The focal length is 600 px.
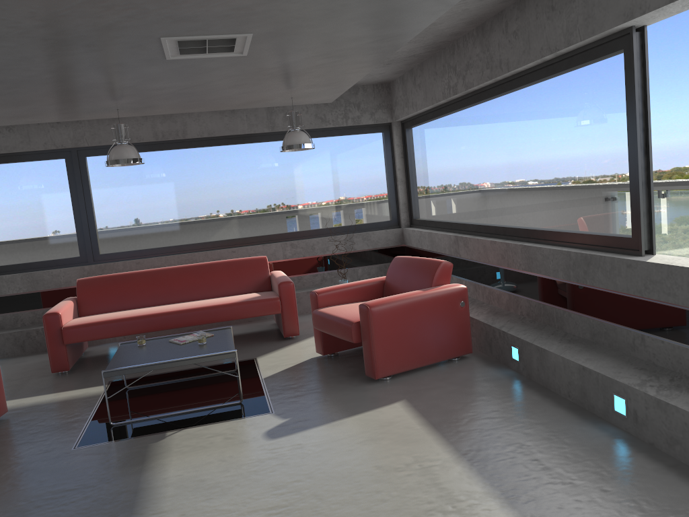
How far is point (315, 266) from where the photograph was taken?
27.2ft

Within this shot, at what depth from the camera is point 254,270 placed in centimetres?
727

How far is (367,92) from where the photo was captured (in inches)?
324

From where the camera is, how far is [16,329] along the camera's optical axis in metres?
7.35

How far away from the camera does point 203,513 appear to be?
10.3 ft

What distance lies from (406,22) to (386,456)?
274 centimetres

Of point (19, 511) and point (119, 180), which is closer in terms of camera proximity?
point (19, 511)

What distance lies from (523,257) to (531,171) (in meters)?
0.78

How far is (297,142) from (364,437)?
11.5ft

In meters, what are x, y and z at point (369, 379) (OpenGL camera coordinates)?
(0.21, -1.02, -5.05)

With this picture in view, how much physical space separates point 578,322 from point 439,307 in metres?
1.12

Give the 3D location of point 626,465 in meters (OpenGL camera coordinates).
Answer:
(1.51, -1.11, -3.20)

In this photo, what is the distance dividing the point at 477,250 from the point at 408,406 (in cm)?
238

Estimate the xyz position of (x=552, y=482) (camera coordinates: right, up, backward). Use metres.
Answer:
(1.08, -1.16, -3.10)

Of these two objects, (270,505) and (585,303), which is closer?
(270,505)

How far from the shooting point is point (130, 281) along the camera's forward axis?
6988 millimetres

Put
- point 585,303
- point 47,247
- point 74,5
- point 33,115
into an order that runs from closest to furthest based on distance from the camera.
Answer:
1. point 74,5
2. point 585,303
3. point 33,115
4. point 47,247

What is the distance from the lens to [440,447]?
363 cm

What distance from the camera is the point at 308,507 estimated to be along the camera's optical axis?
3095mm

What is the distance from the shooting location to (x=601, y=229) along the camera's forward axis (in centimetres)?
449

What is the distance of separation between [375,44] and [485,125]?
211cm

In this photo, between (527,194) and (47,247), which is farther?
(47,247)

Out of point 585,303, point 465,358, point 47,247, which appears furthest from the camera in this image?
point 47,247
